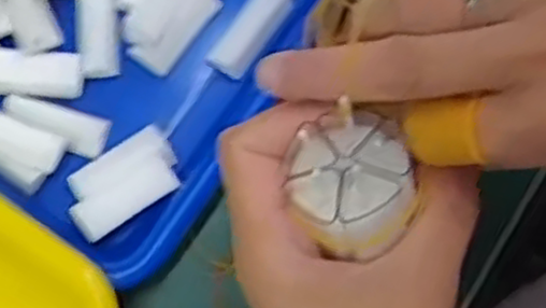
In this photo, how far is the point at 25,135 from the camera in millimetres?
351

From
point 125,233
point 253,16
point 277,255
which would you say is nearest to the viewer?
point 277,255

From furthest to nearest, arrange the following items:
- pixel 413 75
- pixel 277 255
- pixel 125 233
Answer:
pixel 125 233 → pixel 277 255 → pixel 413 75

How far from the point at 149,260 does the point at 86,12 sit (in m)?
0.12

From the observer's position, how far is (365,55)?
24.3 centimetres

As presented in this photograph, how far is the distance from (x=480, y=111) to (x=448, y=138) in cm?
1.3

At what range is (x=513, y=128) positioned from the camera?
23.1 cm

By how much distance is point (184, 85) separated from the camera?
1.241 feet

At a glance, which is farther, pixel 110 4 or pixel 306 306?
pixel 110 4

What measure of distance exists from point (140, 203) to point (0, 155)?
6.6 cm

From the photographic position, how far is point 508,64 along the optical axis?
0.23 m

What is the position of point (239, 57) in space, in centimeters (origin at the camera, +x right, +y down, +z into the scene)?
(-1.6, -4.6, 38.0)

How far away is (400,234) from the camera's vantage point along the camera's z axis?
26.2 centimetres

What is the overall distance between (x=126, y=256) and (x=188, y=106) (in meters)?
0.08

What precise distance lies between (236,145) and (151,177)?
99 millimetres

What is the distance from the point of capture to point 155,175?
1.161 ft

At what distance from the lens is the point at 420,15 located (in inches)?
9.23

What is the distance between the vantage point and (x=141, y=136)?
365 millimetres

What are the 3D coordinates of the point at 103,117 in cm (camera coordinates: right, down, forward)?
(-8.0, -1.7, 37.3)

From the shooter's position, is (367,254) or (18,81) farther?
(18,81)

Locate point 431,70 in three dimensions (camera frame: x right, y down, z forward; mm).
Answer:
(45, -24, 232)

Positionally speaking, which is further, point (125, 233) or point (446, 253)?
point (125, 233)

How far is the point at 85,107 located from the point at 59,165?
3.2 centimetres
